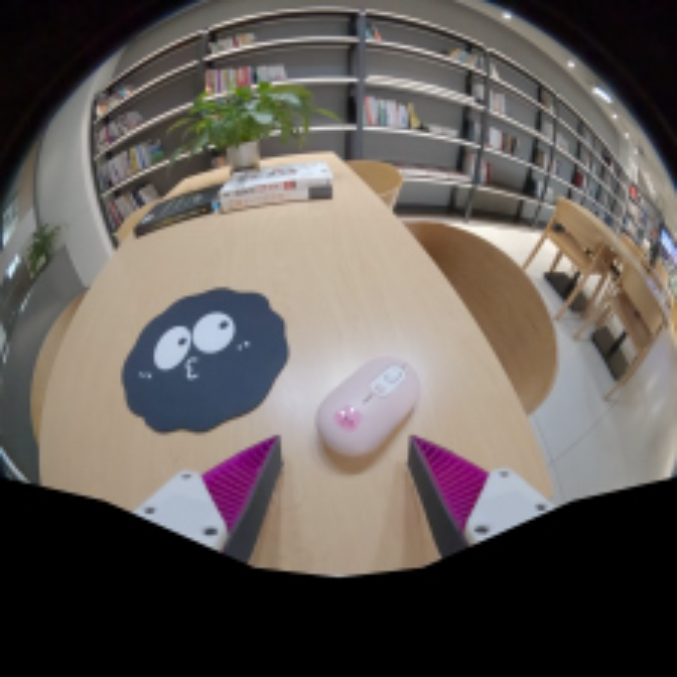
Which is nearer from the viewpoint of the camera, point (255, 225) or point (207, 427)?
point (207, 427)

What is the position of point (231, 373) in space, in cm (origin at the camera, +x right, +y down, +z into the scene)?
(-11.0, 3.6, 25.2)

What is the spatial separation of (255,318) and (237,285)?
0.082 m

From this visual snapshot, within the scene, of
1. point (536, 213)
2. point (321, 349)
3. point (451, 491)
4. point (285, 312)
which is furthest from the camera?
point (536, 213)

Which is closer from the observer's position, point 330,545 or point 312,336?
point 330,545

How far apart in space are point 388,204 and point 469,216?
2.153 metres

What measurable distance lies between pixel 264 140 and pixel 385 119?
97.1 cm

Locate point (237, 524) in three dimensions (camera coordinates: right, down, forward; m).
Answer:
(-0.037, 0.067, 0.072)

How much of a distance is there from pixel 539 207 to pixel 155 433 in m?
3.554

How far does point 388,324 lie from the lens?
0.299m

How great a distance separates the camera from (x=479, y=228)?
2215 mm

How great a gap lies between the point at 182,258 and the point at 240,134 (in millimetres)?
420

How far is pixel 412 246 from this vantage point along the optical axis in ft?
1.362

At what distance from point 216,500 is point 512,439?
0.834ft

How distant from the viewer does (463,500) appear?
0.269ft

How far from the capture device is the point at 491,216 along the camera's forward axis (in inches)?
93.72

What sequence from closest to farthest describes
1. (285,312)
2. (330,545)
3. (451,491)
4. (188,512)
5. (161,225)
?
(188,512), (451,491), (330,545), (285,312), (161,225)

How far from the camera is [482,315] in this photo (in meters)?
0.492

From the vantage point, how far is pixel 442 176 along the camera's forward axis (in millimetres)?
1860

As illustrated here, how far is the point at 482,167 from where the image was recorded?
1878 mm

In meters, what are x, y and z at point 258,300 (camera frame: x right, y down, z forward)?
(-0.101, -0.046, 0.318)

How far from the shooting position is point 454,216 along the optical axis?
7.379ft

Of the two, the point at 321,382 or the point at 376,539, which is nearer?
the point at 376,539
